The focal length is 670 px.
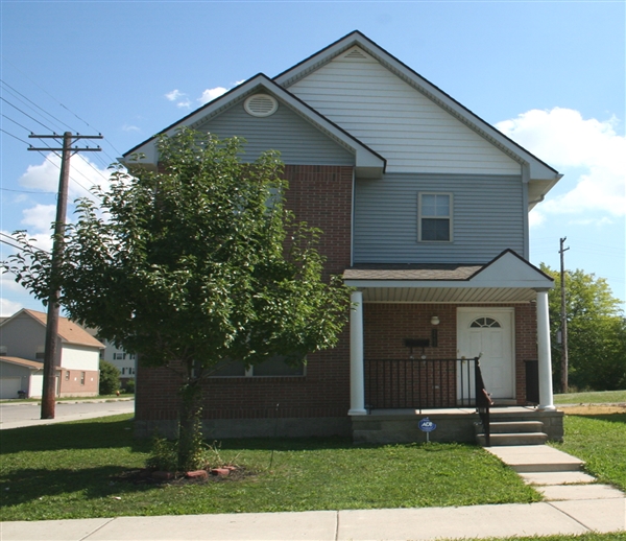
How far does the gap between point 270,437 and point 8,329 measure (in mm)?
49327

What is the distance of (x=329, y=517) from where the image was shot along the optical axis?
704 centimetres

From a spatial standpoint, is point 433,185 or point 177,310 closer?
point 177,310

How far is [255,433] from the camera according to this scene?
12.8 meters

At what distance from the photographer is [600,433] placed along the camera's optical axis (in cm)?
1238

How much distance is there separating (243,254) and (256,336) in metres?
1.17

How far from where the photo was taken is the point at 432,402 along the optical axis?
13555 millimetres

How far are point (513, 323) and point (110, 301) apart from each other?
8884mm

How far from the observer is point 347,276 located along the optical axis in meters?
12.4

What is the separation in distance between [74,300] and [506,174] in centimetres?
964

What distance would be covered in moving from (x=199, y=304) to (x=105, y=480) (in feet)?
9.18

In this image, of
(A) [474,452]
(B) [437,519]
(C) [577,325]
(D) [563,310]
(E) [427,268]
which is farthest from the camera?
(C) [577,325]

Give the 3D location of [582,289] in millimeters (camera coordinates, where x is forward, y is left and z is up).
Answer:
(61594, -24869, -1780)

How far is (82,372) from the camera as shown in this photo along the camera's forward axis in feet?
191

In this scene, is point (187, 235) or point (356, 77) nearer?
point (187, 235)

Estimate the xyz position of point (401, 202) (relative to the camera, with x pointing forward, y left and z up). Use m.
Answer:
(14.40, -1.90, 1.47)

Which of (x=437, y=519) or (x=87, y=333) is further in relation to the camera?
(x=87, y=333)

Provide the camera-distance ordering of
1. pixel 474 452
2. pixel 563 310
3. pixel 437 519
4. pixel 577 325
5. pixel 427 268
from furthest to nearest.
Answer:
pixel 577 325 > pixel 563 310 > pixel 427 268 > pixel 474 452 > pixel 437 519

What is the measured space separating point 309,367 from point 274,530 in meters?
6.40

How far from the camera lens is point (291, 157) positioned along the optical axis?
532 inches

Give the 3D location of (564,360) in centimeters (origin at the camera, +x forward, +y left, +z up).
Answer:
(4091, -1543, -553)

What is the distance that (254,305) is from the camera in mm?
8992

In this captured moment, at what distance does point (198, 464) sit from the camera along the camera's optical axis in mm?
9055
